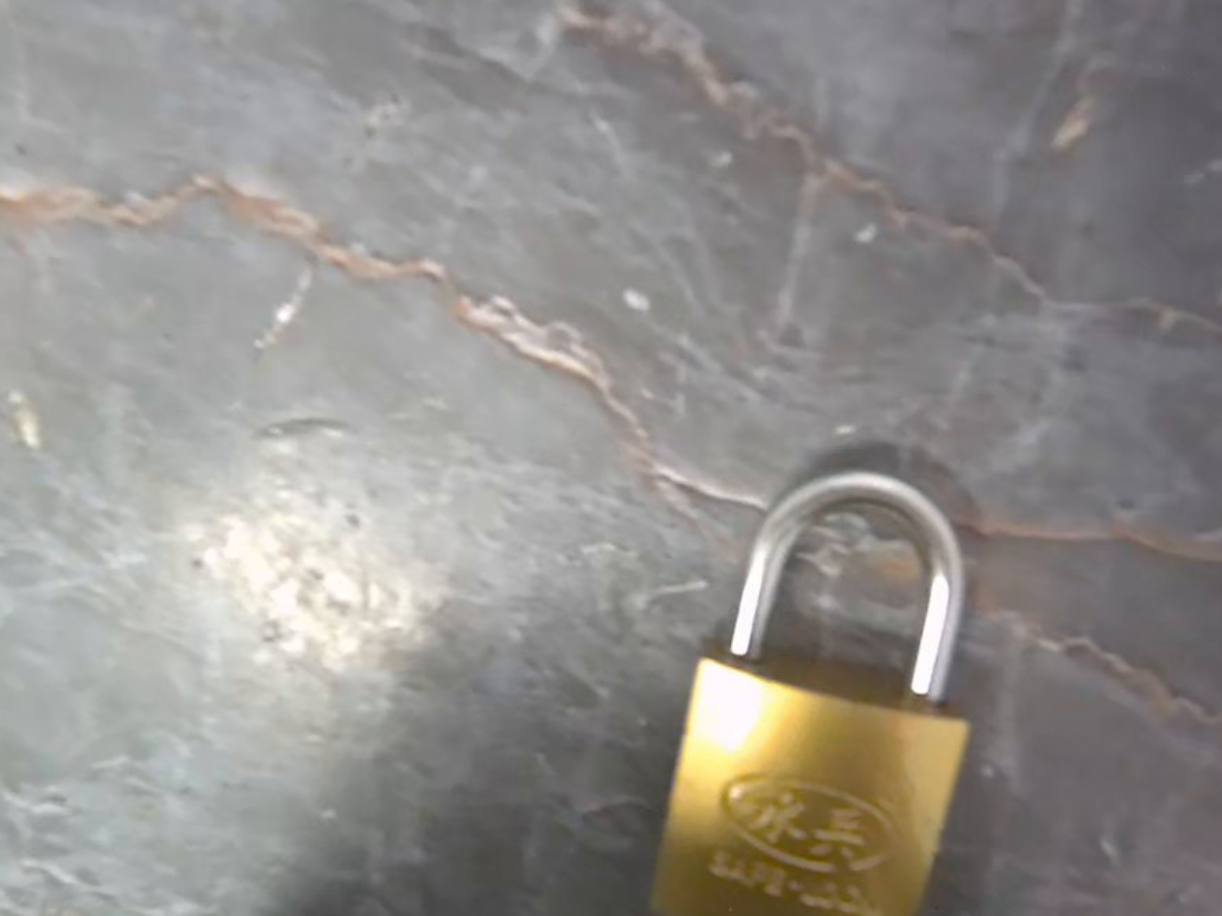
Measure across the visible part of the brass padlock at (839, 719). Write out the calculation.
True span ≈ 2.5 cm
Edges: (693, 686), (963, 747)
Span in the image = √((963 - 693)² + (747 - 686)²) = 277 px
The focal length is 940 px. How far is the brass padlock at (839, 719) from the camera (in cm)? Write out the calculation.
Distance from the camera = focal length × true span / span in the image = 940 × 2.5 / 277 = 8.5 cm
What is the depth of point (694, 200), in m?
0.09
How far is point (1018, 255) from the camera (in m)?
0.09
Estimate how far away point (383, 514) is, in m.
0.09
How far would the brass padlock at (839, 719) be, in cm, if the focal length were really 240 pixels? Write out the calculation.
Distance from the camera = focal length × true span / span in the image = 240 × 2.5 / 277 = 2.2 cm
